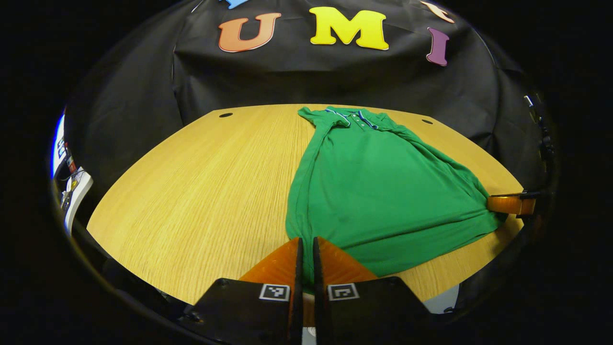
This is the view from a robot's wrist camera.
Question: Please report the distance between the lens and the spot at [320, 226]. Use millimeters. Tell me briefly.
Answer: The camera sees the spot at [320, 226] at a depth of 156 mm.

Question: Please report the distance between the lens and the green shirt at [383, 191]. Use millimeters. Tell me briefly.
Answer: The camera sees the green shirt at [383, 191] at a depth of 186 mm.

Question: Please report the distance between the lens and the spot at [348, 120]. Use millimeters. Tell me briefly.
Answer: The camera sees the spot at [348, 120] at a depth of 380 mm.

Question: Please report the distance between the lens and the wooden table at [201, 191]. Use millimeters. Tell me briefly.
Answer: The camera sees the wooden table at [201, 191] at a depth of 191 mm.

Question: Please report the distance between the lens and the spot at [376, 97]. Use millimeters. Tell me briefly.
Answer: The camera sees the spot at [376, 97] at a depth of 557 mm.

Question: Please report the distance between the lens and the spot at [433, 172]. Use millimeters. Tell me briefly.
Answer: The camera sees the spot at [433, 172] at a depth of 209 mm.

